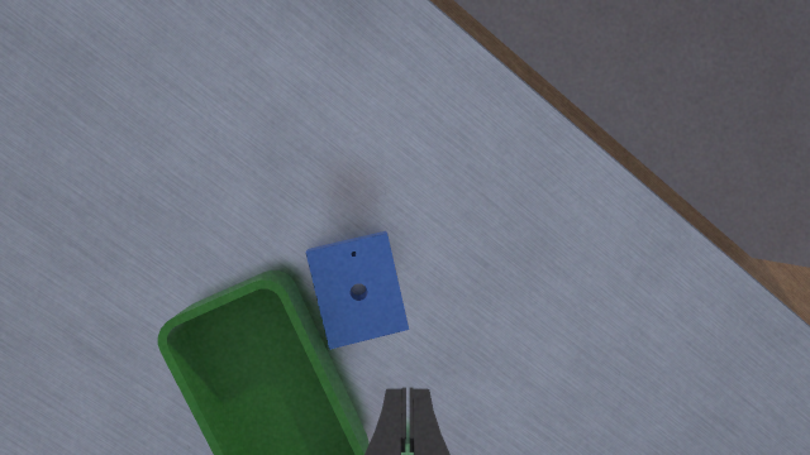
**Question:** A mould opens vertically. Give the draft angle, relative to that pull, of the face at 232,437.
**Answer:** Approximately 1 degree.

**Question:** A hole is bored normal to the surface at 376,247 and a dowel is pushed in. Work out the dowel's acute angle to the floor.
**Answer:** Approximately 90 degrees.

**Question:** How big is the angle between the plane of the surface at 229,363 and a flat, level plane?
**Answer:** Approximately 0 degrees.

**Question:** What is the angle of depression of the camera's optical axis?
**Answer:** Approximately 82 degrees.

